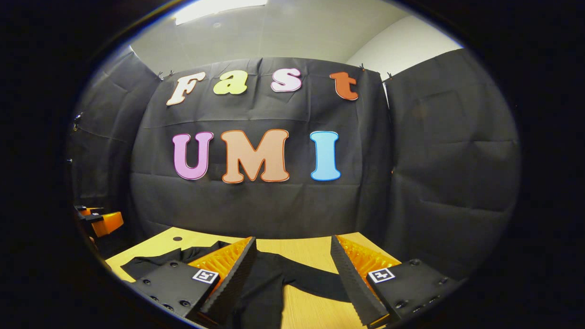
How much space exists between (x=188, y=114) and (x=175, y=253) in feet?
2.869

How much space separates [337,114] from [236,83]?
67.9 centimetres

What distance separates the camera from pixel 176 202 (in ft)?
2.270

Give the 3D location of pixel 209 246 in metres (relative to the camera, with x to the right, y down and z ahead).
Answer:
(-0.373, 0.399, 0.532)

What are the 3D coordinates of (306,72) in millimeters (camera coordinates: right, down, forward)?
(92, -701, 873)

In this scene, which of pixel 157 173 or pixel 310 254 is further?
pixel 157 173

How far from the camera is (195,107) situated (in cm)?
79.0

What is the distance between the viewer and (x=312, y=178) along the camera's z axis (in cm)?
78.4

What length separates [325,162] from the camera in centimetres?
79.8

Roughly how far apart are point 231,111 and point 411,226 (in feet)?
4.301

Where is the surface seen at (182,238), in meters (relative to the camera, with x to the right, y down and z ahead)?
(-0.548, 0.393, 0.542)

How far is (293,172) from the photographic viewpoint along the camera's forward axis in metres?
0.781

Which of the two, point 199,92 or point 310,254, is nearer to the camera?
point 310,254

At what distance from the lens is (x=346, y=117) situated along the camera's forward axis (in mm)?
861

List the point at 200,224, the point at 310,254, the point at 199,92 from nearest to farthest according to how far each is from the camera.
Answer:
the point at 310,254 → the point at 200,224 → the point at 199,92

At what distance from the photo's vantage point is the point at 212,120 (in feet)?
2.588

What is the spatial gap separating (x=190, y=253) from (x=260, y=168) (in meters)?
0.561

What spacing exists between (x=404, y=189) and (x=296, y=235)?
0.723 m

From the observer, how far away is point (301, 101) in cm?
82.8

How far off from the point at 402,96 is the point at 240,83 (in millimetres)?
1107

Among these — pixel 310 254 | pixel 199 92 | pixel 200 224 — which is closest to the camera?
pixel 310 254

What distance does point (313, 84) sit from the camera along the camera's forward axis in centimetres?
85.6
